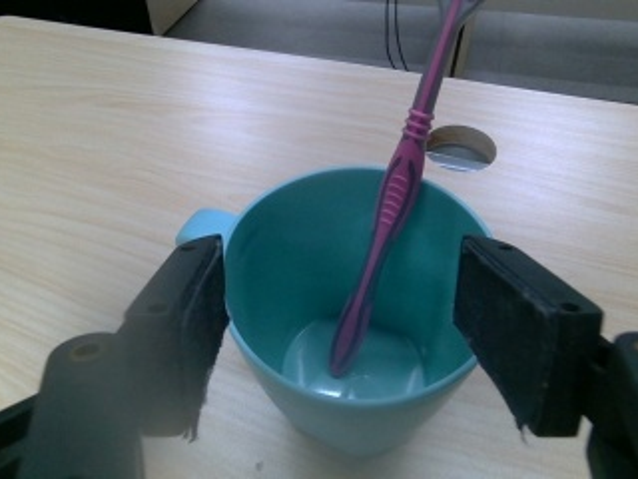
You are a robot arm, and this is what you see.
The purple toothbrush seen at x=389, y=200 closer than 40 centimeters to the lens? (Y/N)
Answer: Y.
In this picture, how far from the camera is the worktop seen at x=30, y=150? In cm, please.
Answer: 33.5 centimeters.
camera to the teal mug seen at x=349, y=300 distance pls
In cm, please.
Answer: 18.2 centimeters.
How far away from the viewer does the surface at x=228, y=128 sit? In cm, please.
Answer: 33.9 centimeters.
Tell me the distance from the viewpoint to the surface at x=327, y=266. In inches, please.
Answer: 7.6 inches.
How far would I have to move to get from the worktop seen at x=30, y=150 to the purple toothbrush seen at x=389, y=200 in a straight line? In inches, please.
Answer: 12.5 inches.
